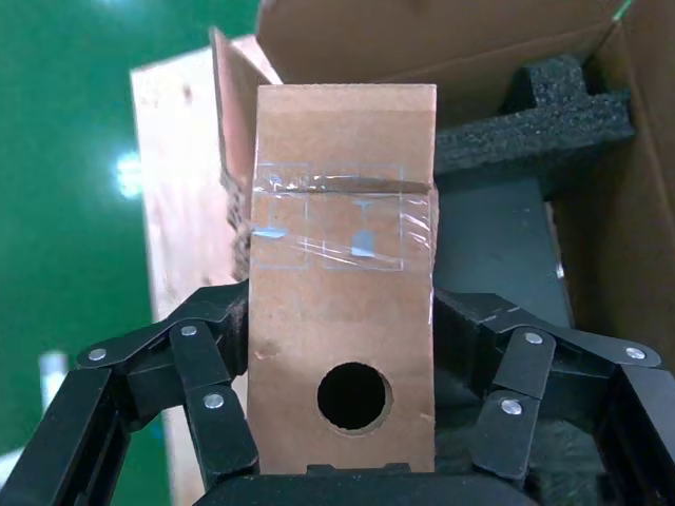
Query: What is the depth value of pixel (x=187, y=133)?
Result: 42.3 cm
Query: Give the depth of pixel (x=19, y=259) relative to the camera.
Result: 48.8 cm
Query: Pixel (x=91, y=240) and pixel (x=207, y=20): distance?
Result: 26.8 cm
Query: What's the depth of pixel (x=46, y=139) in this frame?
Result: 49.7 cm
